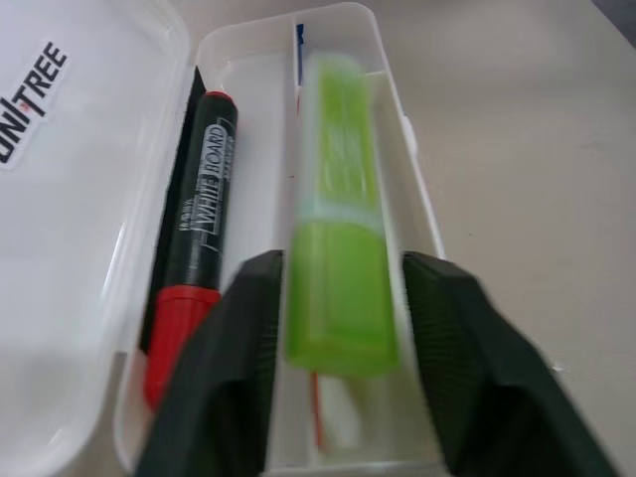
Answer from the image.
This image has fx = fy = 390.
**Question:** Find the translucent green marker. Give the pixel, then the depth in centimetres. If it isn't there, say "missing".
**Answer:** (340, 268), 9.6 centimetres

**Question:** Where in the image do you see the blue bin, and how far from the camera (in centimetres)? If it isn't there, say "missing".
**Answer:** missing

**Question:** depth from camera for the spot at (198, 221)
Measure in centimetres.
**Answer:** 12.1

